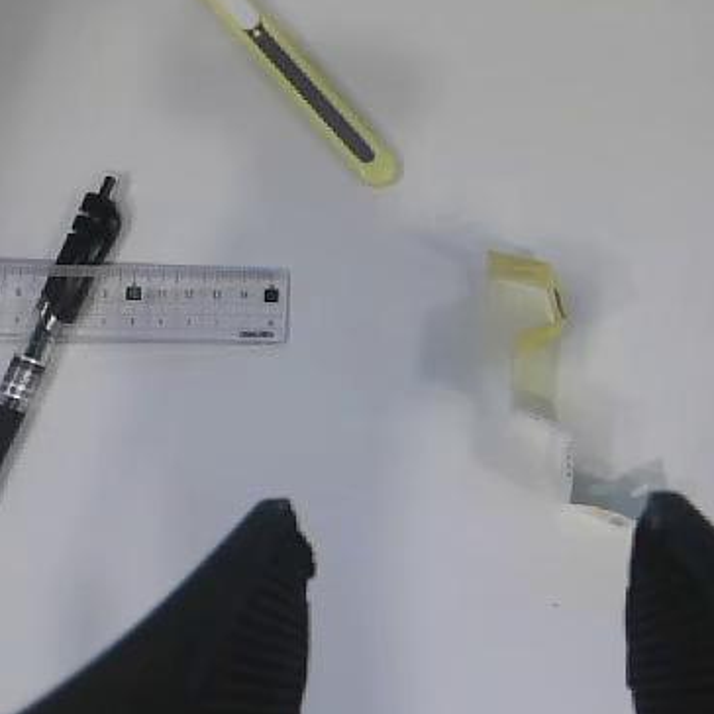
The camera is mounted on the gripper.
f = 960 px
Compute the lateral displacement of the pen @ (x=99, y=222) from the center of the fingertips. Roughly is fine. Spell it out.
left: five inches
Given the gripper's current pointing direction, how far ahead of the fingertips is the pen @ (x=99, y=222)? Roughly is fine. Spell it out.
ten inches
